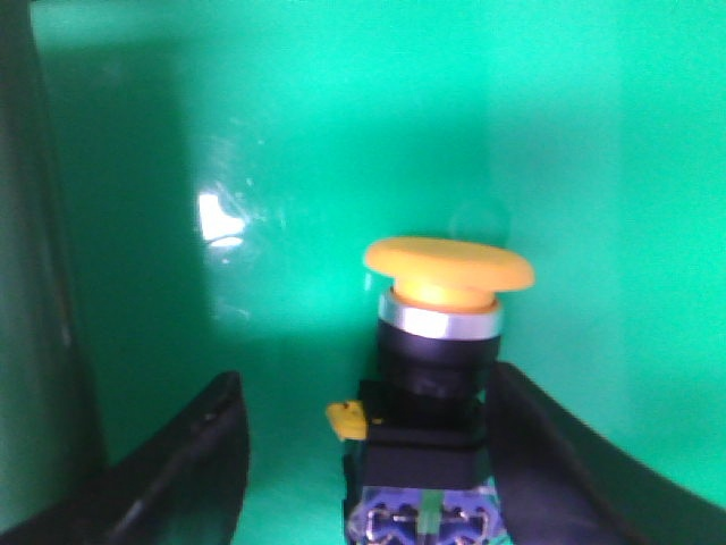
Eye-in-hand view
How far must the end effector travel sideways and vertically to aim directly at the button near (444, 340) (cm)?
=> right: 1.5 centimeters, then up: 1.5 centimeters
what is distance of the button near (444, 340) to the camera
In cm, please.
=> roughly 11.5 centimeters
